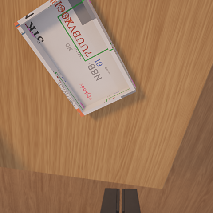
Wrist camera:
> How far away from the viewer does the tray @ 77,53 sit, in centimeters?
Estimated at 24.3 centimeters.
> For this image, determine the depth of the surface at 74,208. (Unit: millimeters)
Somewhere near 1610 millimeters.
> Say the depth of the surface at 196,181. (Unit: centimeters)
Somewhere near 138.5 centimeters.
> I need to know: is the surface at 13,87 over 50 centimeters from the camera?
No.
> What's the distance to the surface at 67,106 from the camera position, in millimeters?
The camera is 283 millimeters from the surface at 67,106.
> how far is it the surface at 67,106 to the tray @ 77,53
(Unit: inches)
The distance is about 2.9 inches.
